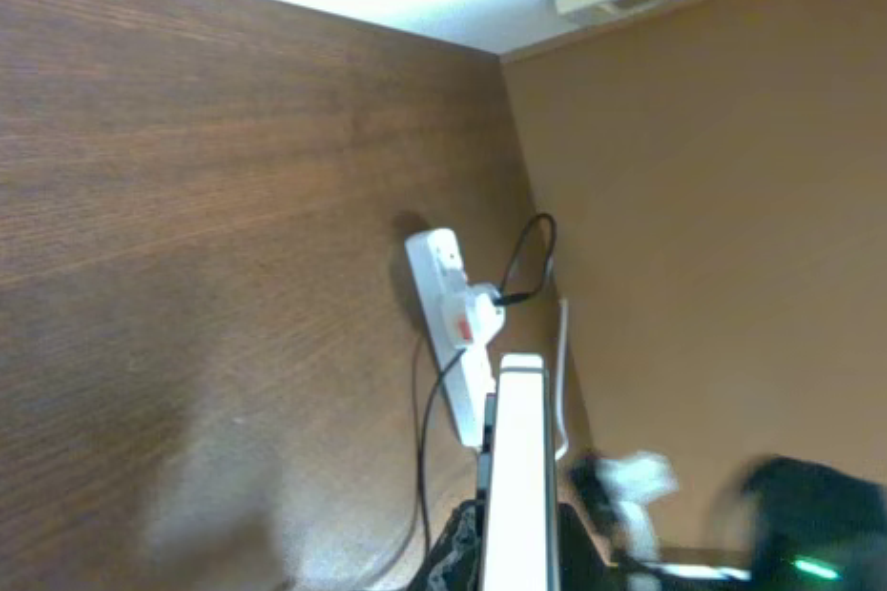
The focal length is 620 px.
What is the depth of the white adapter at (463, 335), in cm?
55.9
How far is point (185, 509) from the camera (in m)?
0.309
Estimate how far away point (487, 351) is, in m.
0.674
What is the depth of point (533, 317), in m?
0.835
